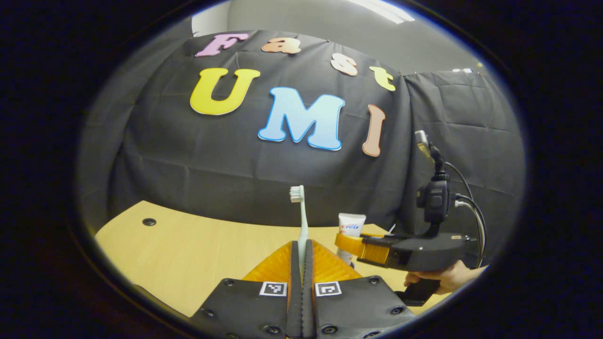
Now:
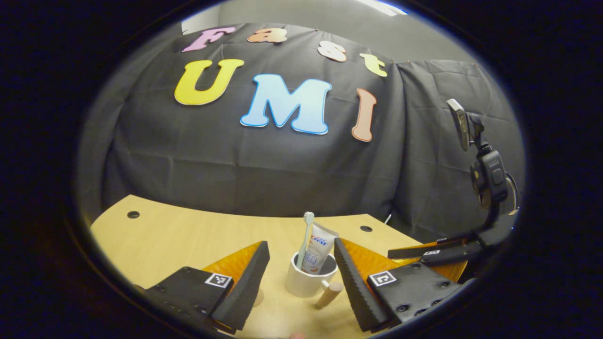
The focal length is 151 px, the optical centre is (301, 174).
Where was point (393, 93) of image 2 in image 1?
[400, 107]
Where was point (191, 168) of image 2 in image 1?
[208, 177]
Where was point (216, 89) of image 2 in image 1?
[233, 100]
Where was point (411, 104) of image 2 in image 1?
[418, 118]
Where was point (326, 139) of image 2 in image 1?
[339, 154]
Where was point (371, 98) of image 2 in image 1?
[381, 113]
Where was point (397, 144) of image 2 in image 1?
[403, 158]
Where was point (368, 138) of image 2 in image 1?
[377, 153]
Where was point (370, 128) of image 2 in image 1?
[379, 143]
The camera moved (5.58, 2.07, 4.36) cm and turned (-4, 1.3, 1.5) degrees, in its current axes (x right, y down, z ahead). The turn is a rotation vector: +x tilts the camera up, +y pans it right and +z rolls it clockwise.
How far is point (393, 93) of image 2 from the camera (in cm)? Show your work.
Match in image 1: (400, 107)
Lens distortion: too large to triangulate
Depth by eye ≈ 83.0 cm
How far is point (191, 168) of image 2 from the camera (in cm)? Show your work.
Match in image 1: (208, 177)
Lens distortion: too large to triangulate
Depth by eye ≈ 58.8 cm
